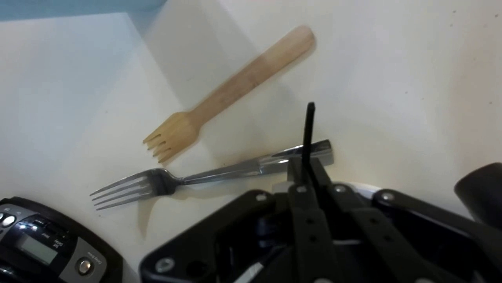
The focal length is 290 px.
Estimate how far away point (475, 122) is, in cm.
17.9
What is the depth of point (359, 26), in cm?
17.8
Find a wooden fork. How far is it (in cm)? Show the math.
Location: (175, 135)
Endpoints: (153, 151), (311, 30)
Apparent size = √((311 − 153)² + (151 − 30)²) = 199 px
Actual size ≈ 15.2 cm
Distance from the camera = focal length × actual size / apparent size = 290 × 15.2 / 199 = 22.2 cm
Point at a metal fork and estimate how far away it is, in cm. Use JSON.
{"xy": [152, 183], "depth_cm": 24.2}
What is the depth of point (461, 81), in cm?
17.4
